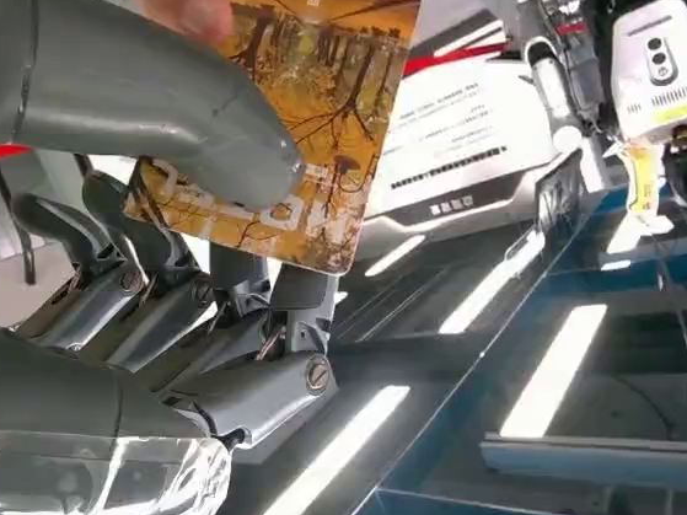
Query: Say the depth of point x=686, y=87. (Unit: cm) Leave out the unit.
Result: 175
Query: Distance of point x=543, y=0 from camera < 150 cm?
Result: No
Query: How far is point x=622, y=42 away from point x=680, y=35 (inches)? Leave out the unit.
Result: 6
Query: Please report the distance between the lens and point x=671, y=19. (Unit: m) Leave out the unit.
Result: 1.75
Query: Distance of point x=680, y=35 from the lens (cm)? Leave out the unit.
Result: 174
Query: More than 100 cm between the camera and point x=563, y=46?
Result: Yes
